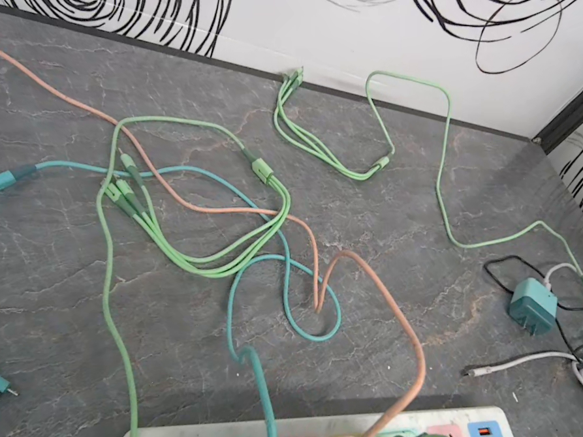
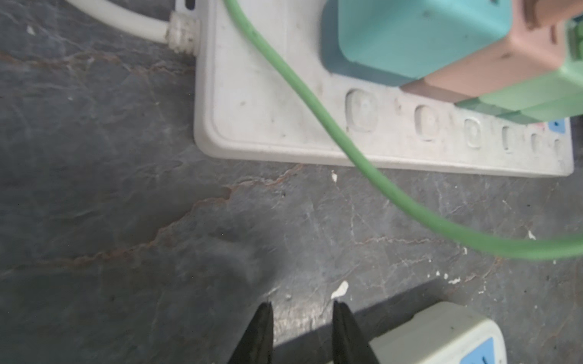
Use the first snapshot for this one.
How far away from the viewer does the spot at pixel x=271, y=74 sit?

Maybe 566 millimetres.

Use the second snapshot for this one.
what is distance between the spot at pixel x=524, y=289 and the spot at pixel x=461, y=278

I get 97 millimetres.

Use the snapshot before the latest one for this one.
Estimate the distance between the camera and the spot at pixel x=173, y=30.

The camera is 527 millimetres from the spot at pixel x=173, y=30.

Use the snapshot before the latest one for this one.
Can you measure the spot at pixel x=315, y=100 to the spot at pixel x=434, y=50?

The distance is about 198 millimetres.

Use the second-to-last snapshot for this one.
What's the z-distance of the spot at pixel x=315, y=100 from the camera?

Approximately 561 millimetres.

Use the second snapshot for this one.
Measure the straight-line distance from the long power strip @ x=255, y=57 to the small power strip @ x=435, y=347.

Straight line: 148 millimetres.

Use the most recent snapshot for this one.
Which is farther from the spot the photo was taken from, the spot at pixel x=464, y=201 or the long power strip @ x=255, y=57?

It would be the spot at pixel x=464, y=201.

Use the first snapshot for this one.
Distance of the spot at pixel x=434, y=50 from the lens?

That's 631 millimetres.

